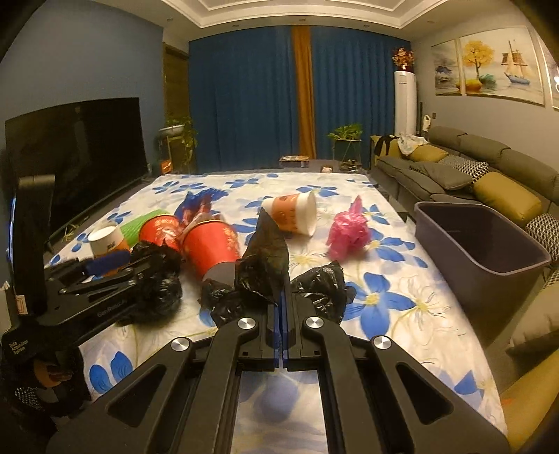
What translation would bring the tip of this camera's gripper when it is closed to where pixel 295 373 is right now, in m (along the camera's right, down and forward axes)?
(0.013, 0.085, 0.023)

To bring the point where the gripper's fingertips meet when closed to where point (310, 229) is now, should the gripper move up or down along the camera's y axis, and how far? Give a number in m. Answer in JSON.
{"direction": "up", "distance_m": 0.035}

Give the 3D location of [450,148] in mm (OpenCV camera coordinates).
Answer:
(1952, -903, 1745)

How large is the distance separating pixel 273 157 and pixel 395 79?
2.365 meters

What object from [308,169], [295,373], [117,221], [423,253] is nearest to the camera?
[295,373]

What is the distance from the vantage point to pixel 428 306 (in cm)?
19.4

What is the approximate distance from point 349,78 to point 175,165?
2.757 meters

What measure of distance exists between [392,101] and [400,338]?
3657 millimetres

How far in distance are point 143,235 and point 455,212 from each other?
562mm

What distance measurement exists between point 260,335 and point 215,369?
0.086 feet

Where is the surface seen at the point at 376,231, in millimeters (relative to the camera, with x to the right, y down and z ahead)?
(171, 5, 350)

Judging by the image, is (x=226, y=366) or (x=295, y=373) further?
(x=295, y=373)

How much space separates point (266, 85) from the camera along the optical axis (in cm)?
272.9

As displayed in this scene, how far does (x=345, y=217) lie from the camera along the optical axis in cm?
29.9

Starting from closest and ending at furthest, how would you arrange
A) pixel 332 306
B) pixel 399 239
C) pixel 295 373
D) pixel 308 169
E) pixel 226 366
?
1. pixel 226 366
2. pixel 332 306
3. pixel 295 373
4. pixel 399 239
5. pixel 308 169

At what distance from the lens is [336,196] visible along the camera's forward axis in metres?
0.500

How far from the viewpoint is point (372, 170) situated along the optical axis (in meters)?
2.550

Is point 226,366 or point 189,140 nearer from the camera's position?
point 226,366

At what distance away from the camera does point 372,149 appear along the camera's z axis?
2496mm

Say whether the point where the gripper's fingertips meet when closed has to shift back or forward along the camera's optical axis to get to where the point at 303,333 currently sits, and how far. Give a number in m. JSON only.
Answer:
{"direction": "back", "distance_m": 0.055}

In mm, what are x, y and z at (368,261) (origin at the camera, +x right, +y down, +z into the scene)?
(125, 46, 280)

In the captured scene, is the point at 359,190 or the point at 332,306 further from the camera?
the point at 359,190

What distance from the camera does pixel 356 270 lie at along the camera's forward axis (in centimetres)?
26.6

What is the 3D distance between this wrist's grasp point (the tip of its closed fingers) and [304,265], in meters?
0.159

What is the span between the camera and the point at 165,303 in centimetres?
18.6

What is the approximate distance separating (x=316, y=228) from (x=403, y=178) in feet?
5.690

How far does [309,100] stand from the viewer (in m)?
2.796
